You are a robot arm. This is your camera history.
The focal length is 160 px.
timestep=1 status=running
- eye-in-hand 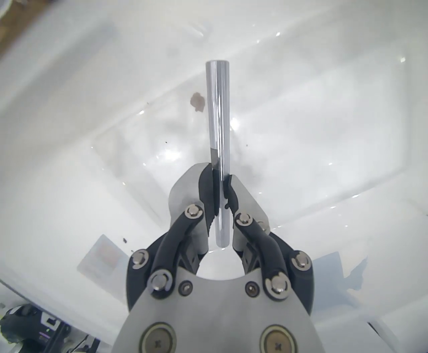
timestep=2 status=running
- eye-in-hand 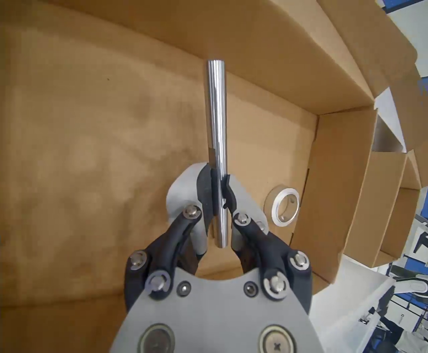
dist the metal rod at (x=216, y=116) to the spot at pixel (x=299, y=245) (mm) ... 220
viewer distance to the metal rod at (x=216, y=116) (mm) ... 107
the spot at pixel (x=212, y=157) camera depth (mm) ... 120
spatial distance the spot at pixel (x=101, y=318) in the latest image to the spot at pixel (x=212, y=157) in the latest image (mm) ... 143
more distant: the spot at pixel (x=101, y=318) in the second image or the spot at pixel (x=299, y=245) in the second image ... spot at pixel (x=299, y=245) in the second image
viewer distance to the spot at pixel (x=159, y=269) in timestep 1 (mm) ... 65
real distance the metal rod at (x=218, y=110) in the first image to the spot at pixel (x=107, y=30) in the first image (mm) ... 99
